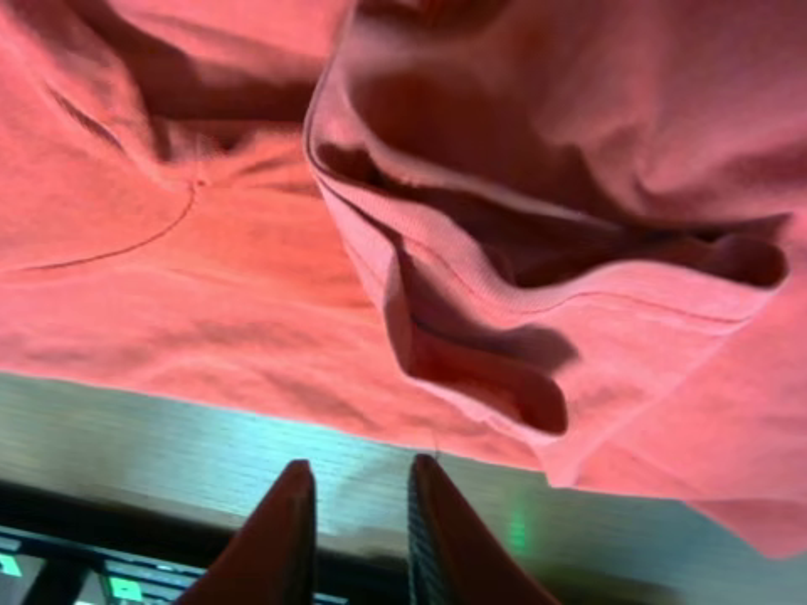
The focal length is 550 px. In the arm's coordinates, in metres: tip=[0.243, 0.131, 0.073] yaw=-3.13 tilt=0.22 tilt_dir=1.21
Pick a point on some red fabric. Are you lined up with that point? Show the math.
Red fabric: pixel (601, 168)
Spot straight below the gripper: (376, 315)
Offset right in the picture ≈ 0.046 m
Offset up in the picture ≈ 0.038 m
Picture right, in the arm's axes = (cos(yaw), sin(yaw)) = (cos(-3.13), sin(-3.13)) = (-1.000, -0.012)
Picture up, in the arm's axes = (-sin(yaw), cos(yaw)) = (0.012, -1.000)
Move = offset right · picture right + offset up · picture up = 0.046 · (-1.000, -0.012) + 0.038 · (0.012, -1.000) = (-0.046, -0.039) m
Goal = tip + move = (0.243, 0.131) + (-0.046, -0.039) = (0.197, 0.092) m
Length of the move = √((-0.046)² + (-0.039)²) = 0.060 m
Lined up (within 0.02 m)? 0.060 ≥ 0.02, so no
